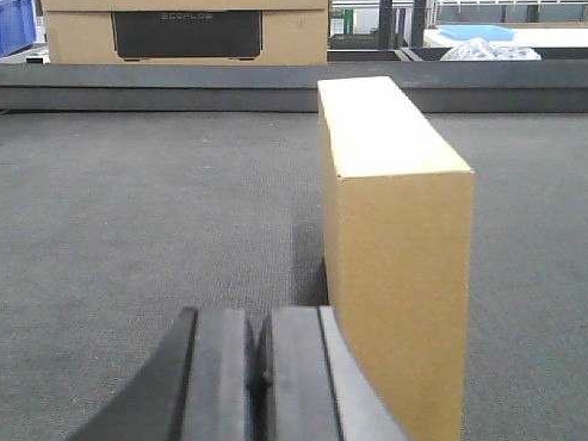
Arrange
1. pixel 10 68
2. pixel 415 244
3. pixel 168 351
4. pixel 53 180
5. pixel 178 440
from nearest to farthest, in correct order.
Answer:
pixel 178 440 < pixel 168 351 < pixel 415 244 < pixel 53 180 < pixel 10 68

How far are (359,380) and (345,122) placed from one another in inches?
9.85

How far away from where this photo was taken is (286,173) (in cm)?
69.2

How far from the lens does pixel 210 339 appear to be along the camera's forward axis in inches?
3.86

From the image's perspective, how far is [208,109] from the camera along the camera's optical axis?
94.7 cm

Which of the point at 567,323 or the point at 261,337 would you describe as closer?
the point at 261,337

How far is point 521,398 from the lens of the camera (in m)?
0.354

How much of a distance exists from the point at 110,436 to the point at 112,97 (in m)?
0.924

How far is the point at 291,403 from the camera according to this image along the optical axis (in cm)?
8.5

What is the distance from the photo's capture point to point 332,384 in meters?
0.090

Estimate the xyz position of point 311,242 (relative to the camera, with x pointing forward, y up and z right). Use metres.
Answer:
(0.521, -0.019, 0.015)

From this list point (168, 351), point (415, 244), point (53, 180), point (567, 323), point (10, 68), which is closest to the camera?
point (168, 351)

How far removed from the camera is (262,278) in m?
0.463

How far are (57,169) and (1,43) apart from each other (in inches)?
39.92

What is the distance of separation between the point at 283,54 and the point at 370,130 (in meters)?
0.697

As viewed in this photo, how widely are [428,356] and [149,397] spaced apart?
214 millimetres

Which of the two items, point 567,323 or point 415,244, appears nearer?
point 415,244

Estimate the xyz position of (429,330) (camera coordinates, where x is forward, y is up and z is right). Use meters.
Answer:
(0.274, -0.049, 0.060)

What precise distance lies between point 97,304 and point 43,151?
415 mm

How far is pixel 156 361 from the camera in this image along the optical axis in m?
0.094

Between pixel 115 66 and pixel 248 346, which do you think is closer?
pixel 248 346

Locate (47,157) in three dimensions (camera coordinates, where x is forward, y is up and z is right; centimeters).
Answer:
(73.9, 8.0, -31.9)

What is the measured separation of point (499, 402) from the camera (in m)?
0.351
